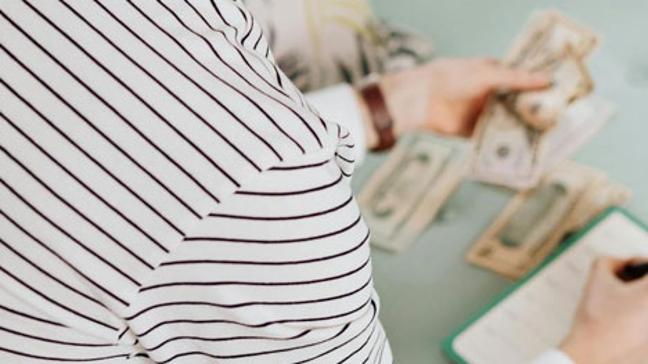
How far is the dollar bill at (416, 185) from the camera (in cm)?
132.5
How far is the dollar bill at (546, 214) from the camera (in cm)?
126.7
